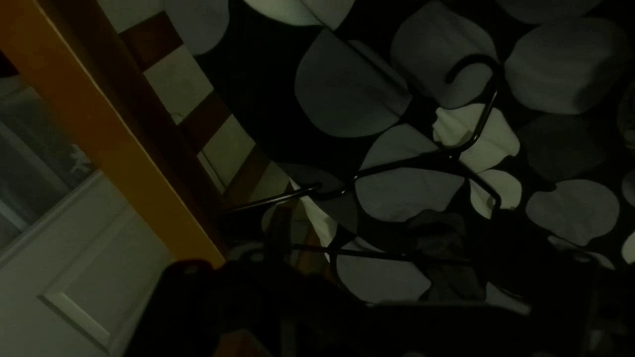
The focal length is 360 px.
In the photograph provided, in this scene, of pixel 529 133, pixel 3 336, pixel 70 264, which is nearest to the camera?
pixel 529 133

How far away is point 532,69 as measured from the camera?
0.30 metres

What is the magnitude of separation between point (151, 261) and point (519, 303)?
0.95 meters

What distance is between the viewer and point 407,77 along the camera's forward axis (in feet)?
1.07

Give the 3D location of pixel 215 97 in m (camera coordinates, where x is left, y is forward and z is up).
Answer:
(0.130, 0.450, 0.102)

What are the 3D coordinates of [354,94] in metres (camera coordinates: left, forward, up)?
(-0.030, 0.323, 0.076)

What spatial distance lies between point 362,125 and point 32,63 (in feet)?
0.85

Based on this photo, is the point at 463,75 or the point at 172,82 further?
the point at 172,82

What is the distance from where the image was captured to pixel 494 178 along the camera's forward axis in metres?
0.39

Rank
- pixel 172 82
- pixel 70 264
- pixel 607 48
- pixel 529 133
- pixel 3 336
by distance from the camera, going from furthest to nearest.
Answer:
pixel 70 264, pixel 3 336, pixel 172 82, pixel 529 133, pixel 607 48

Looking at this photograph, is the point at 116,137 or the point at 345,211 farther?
the point at 345,211

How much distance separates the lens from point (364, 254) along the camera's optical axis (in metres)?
0.40

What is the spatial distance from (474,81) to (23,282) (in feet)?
3.09

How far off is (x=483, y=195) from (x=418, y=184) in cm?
8.8

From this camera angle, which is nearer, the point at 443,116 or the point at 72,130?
the point at 72,130

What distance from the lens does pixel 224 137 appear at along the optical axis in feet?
1.50

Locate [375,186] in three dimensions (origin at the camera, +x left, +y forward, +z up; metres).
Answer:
(-0.054, 0.354, -0.006)

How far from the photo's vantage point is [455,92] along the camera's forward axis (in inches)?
12.95

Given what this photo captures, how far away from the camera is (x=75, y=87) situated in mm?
273

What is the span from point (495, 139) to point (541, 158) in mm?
54

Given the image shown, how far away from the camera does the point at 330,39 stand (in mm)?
304

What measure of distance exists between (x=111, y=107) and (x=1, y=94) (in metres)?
1.17

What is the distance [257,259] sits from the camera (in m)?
0.11
